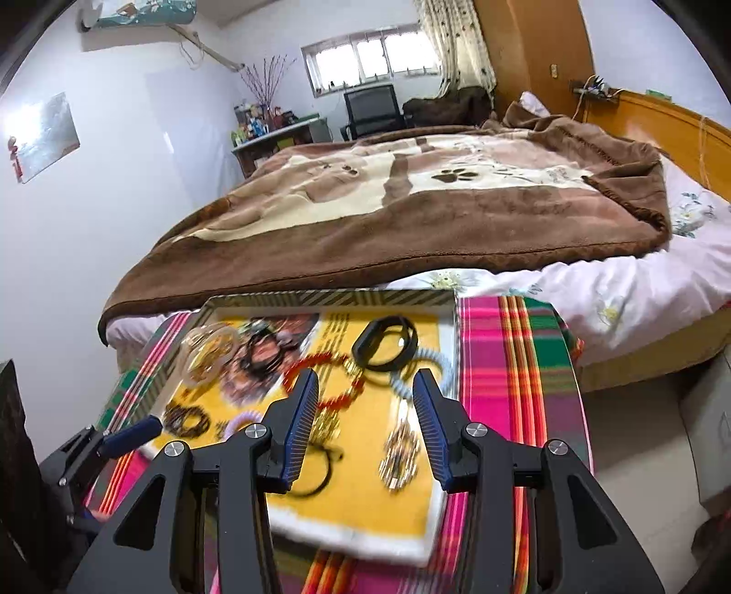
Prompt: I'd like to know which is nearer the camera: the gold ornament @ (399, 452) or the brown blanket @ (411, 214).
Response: The gold ornament

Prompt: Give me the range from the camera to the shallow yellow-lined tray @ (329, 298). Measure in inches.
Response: 12.2 in

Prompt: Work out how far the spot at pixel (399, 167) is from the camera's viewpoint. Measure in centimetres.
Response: 86.5 cm

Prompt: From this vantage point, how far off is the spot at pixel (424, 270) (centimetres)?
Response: 42.8 cm

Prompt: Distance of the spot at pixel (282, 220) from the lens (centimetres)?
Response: 69.5 cm

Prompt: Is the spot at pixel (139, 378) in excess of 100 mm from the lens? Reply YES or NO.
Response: YES

